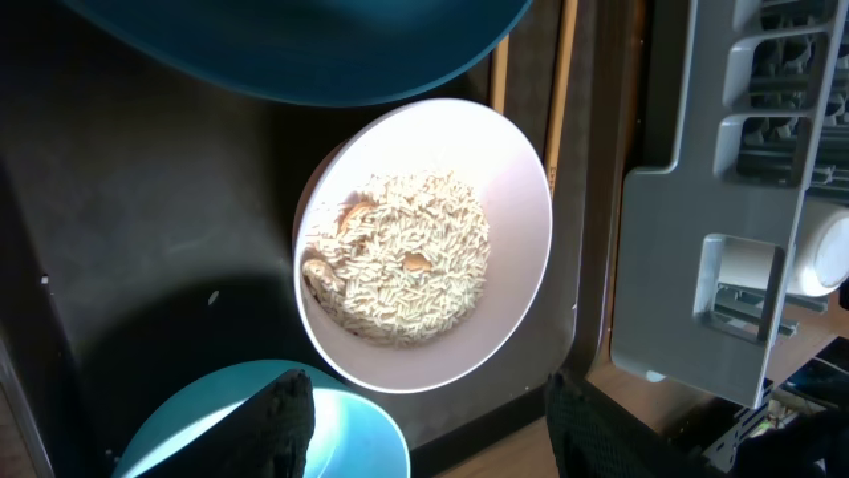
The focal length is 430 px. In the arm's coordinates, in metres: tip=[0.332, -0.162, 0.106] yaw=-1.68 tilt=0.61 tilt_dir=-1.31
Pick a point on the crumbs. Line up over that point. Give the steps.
Crumbs: pixel (415, 263)
Spot straight below the gripper: (285, 264)
Gap right in the picture ≈ 0.056 m
Gap up in the picture ≈ -0.005 m
Picture right, in the arm's axes = (cos(yaw), sin(yaw)) = (cos(-1.68), sin(-1.68)) = (-0.109, -0.994)
Picture up, in the arm's axes = (-sin(yaw), cos(yaw)) = (0.994, -0.109)
Move = gap right × picture right + gap up × picture up = 0.056 × (-0.109, -0.994) + (-0.005) × (0.994, -0.109) = (-0.011, -0.055) m
Target = tip + move = (0.332, -0.162) + (-0.011, -0.055) = (0.321, -0.217) m
Distance to move = √((-0.011)² + (-0.055)²) = 0.056 m
Already lined up (within 0.02 m)? 0.056 ≥ 0.02, so no
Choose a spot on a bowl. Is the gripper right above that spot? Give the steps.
Bowl: pixel (516, 239)
Spot straight below the gripper: (285, 264)
Gap right in the picture ≈ 0.101 m
Gap up in the picture ≈ 0.005 m
Picture right, in the arm's axes = (cos(yaw), sin(yaw)) = (cos(-1.68), sin(-1.68)) = (-0.109, -0.994)
Picture up, in the arm's axes = (-sin(yaw), cos(yaw)) = (0.994, -0.109)
Move = gap right × picture right + gap up × picture up = 0.101 × (-0.109, -0.994) + 0.005 × (0.994, -0.109) = (-0.006, -0.101) m
Target = tip + move = (0.332, -0.162) + (-0.006, -0.101) = (0.326, -0.263) m
Distance to move = √((-0.006)² + (-0.101)²) = 0.101 m
Lined up (within 0.02 m)? 0.101 ≥ 0.02, so no
